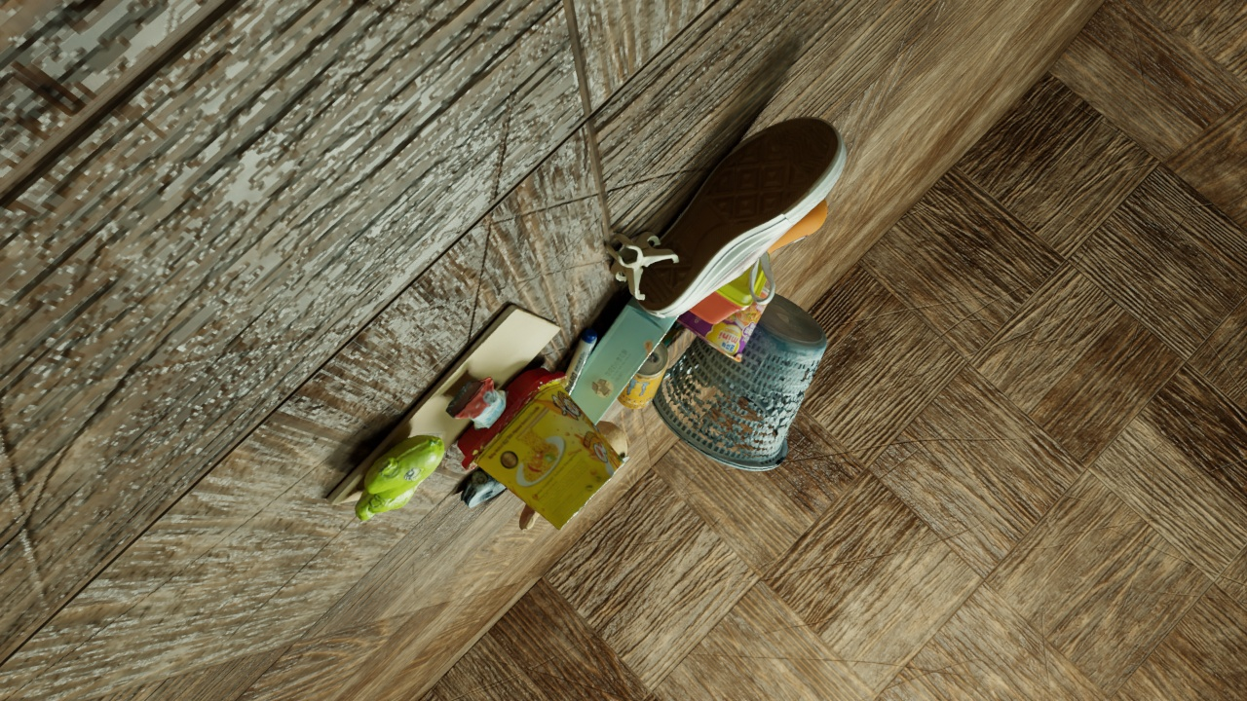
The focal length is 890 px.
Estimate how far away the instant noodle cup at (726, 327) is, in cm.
114.7
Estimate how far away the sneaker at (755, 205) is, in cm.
83.9
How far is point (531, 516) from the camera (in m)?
1.241
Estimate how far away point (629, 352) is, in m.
0.924
